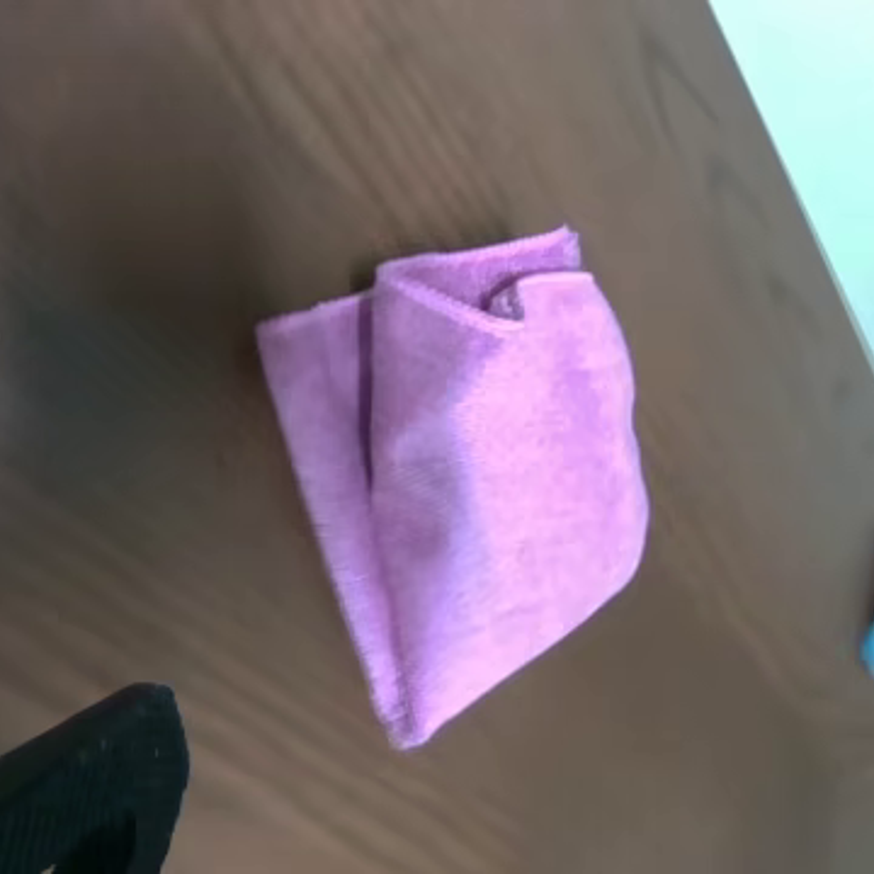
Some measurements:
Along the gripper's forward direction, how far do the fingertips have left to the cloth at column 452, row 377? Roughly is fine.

0.15 m

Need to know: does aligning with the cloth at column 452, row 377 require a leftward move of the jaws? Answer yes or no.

Yes

